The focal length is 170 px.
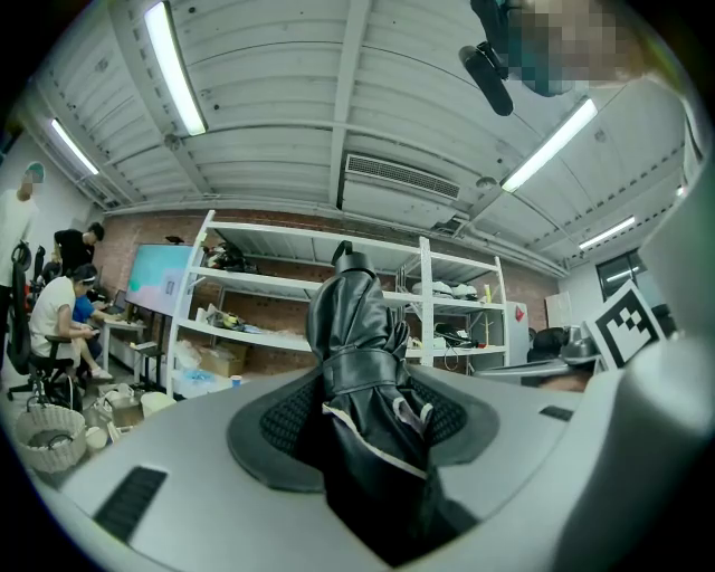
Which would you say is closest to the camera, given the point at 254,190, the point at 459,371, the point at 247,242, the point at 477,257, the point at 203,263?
the point at 203,263

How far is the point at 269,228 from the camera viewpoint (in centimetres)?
121.7

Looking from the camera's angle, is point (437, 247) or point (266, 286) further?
point (437, 247)

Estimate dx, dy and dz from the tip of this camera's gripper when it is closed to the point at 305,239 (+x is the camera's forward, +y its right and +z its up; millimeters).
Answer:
(1273, -469, 438)

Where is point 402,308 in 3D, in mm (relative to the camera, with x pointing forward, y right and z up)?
(1823, 479, -271)

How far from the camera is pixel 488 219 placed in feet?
7.028

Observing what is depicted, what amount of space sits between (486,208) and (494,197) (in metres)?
0.174

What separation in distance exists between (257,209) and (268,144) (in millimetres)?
843

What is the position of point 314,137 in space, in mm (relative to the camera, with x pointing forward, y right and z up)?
(1369, -457, 1494)

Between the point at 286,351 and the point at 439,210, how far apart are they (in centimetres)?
230.7

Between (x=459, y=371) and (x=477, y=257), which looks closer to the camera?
(x=459, y=371)

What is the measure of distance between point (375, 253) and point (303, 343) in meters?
0.991

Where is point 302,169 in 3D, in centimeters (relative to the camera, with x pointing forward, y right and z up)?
(174.4, -68.8, 138.8)

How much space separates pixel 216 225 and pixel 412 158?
6.610 ft

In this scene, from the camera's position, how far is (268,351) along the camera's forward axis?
1535 mm

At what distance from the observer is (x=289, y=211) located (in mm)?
1991

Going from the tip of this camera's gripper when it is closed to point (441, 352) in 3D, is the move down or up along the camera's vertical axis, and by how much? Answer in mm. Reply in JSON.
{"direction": "down", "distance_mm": 488}

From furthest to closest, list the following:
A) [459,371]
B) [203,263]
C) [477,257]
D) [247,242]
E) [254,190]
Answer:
1. [477,257]
2. [254,190]
3. [459,371]
4. [247,242]
5. [203,263]

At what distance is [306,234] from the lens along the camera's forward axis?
1.257 metres

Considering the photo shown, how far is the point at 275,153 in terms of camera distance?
59.73 inches

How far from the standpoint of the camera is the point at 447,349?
4.056 feet

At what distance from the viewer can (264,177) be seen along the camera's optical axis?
182.9cm

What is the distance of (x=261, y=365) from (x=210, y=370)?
1.679 feet

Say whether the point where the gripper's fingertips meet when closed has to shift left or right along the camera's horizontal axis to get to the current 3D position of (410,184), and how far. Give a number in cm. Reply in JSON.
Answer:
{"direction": "right", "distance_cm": 51.2}

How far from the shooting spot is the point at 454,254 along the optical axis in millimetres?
2312

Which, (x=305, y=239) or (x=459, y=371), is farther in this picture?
(x=459, y=371)

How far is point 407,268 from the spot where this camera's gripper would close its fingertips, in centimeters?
188.2
